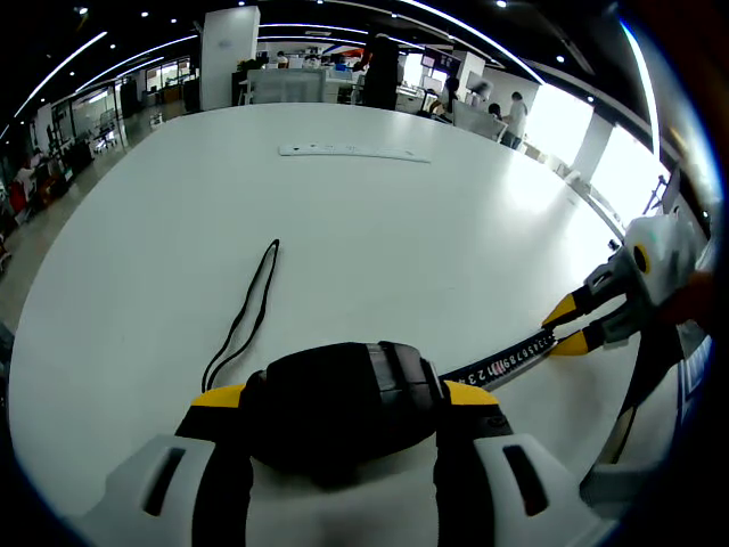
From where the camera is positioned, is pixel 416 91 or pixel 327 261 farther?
pixel 416 91

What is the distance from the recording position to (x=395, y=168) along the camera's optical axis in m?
0.38

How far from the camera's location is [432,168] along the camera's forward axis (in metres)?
0.41

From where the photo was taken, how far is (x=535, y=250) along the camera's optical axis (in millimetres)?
302

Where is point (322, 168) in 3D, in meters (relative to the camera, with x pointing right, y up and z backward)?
(-0.045, 0.165, -0.330)

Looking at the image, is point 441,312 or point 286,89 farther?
point 286,89

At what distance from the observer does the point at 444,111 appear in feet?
7.44

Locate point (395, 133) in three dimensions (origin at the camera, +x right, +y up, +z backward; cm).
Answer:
(11.2, 38.0, -54.2)

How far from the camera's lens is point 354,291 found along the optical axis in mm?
193

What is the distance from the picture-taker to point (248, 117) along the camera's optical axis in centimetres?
52.3

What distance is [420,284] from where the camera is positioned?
8.27 inches

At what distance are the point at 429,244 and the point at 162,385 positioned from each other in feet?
0.91

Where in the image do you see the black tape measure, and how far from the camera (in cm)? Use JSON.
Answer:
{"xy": [343, 425], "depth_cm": 6.2}

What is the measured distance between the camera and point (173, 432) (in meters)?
0.10

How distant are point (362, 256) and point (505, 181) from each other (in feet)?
1.74

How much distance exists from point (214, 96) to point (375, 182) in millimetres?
5262

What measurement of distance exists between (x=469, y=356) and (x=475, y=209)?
26.0cm

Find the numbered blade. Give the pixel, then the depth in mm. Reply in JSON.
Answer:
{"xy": [507, 365], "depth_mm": 157}

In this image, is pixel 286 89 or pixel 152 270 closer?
pixel 152 270
